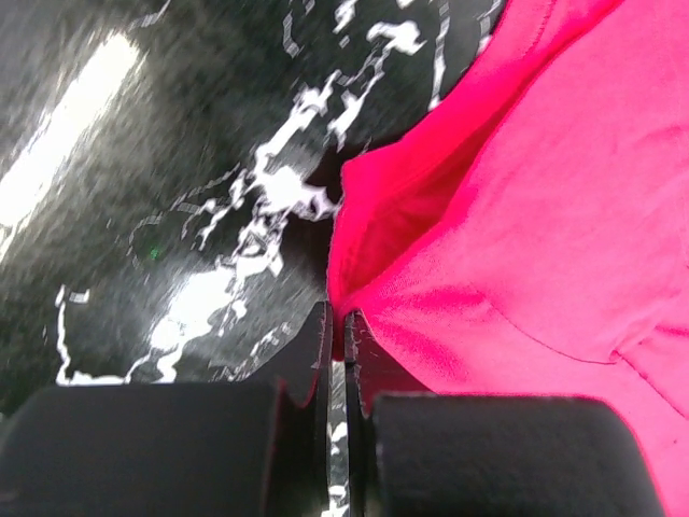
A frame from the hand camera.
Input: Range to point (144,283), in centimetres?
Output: 17.3cm.
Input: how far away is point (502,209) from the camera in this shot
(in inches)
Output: 8.1in.
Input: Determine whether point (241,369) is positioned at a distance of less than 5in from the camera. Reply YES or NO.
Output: NO.
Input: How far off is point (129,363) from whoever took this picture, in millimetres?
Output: 183mm.
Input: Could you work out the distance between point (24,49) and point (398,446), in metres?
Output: 0.171m.
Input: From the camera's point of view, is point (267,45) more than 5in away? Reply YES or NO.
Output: YES.
